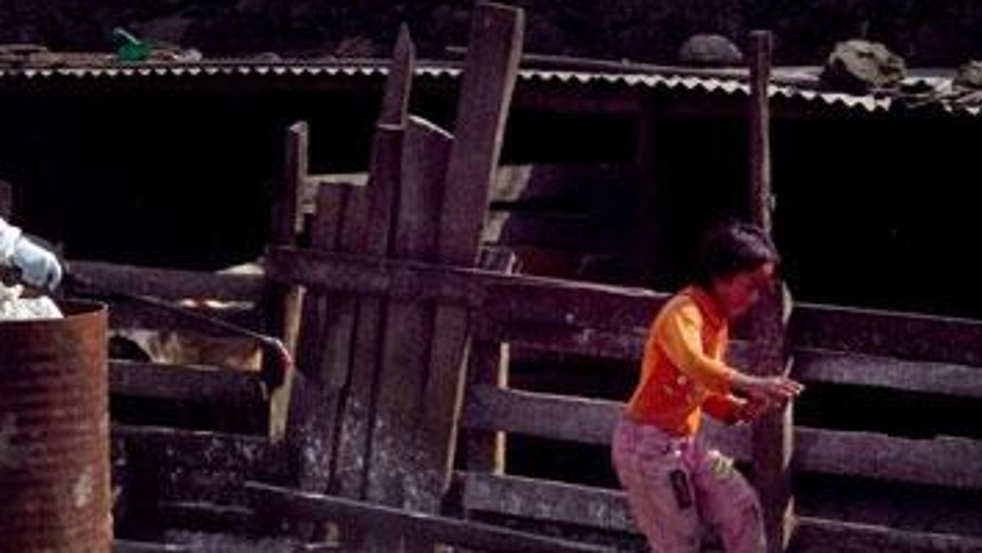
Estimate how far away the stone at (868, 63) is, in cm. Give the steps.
Endpoints: (825, 60), (906, 74)
Real size ≈ 33.7 cm
Apparent size = √((906 − 825)² + (74 − 60)²) = 82 px
Focal length ≈ 2950 px
Depth = focal length × real size ÷ apparent size = 2950 × 33.7 ÷ 82 = 1212.4 cm
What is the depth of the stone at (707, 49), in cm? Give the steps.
Endpoints: (678, 51), (743, 53)
Real size ≈ 30.1 cm
Apparent size = √((743 − 678)² + (53 − 51)²) = 65 px
Depth = focal length × real size ÷ apparent size = 2950 × 30.1 ÷ 65 = 1366.1 cm
